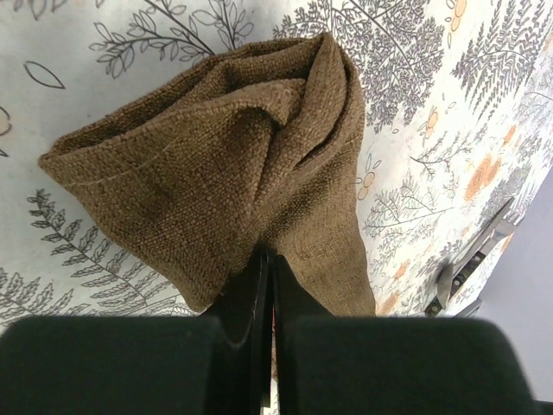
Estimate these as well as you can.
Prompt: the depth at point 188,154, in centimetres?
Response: 9.6 centimetres, roughly.

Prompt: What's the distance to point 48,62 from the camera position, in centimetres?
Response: Approximately 7.8 centimetres.

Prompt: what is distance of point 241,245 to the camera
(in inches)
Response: I'd estimate 4.5 inches.

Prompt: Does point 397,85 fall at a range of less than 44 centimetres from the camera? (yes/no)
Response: yes

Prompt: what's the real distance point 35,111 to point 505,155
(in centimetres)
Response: Estimated: 40.6 centimetres.

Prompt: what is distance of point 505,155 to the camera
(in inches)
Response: Maybe 14.6 inches.

